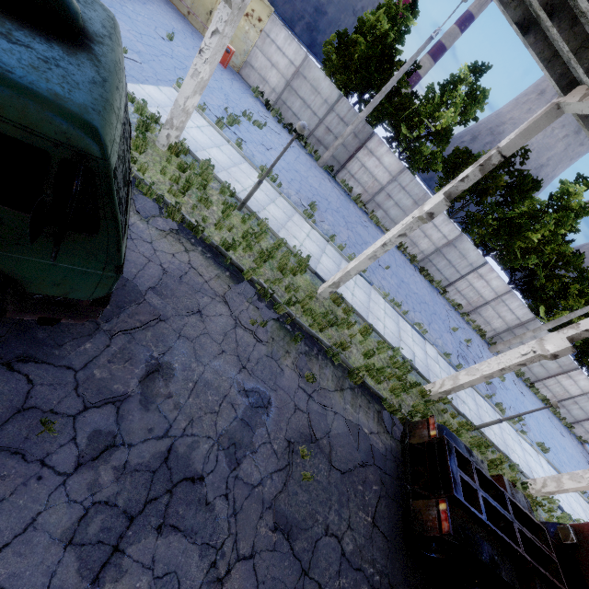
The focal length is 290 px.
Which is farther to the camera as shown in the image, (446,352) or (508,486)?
(446,352)

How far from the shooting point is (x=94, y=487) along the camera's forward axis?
154 inches

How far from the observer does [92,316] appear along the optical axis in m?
4.04

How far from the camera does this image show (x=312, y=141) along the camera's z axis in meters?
20.1

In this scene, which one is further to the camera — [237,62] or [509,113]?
[509,113]

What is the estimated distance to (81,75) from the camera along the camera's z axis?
250cm

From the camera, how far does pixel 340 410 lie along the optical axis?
7.89 meters

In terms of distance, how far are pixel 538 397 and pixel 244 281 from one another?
29.4 m

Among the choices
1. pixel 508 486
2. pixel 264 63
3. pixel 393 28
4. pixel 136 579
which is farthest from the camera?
pixel 393 28

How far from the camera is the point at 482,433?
13094mm

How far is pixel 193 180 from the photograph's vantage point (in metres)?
8.85

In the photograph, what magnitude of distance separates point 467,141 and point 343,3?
140ft

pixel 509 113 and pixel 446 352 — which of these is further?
pixel 509 113

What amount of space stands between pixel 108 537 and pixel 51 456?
127cm

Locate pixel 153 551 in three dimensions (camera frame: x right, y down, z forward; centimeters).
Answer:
(-189, 345, 395)

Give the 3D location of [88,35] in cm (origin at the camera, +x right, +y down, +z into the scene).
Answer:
(-204, -257, 292)

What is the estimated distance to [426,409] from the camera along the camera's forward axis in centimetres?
1047

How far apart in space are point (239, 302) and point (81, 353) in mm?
3630

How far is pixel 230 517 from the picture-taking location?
4.78 metres

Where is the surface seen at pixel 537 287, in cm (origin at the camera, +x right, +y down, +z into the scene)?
(2062, -59, 2505)

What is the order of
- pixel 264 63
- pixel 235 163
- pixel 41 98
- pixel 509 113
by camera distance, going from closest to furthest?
1. pixel 41 98
2. pixel 235 163
3. pixel 264 63
4. pixel 509 113

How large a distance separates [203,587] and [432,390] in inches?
391

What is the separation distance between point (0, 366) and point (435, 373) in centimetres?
1444
